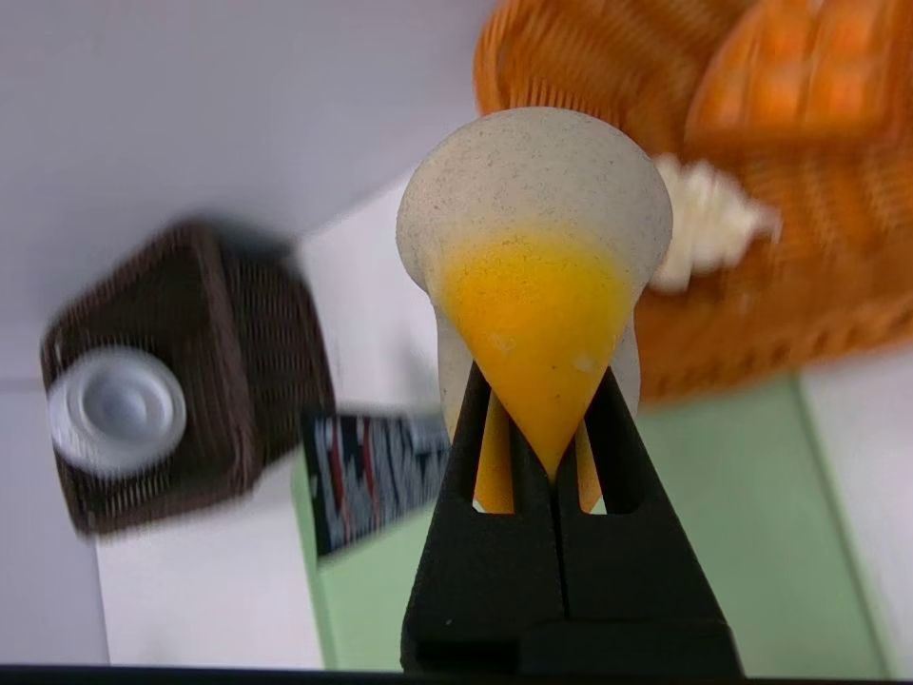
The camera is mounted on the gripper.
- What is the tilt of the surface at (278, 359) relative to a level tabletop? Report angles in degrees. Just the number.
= 76
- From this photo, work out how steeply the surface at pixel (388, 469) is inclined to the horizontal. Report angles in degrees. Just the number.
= 78
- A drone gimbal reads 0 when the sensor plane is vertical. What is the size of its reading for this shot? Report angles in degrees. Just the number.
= 52
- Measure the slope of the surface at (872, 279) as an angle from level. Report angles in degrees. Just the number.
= 67
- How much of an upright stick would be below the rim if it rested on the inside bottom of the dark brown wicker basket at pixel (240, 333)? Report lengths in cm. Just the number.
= 9.4
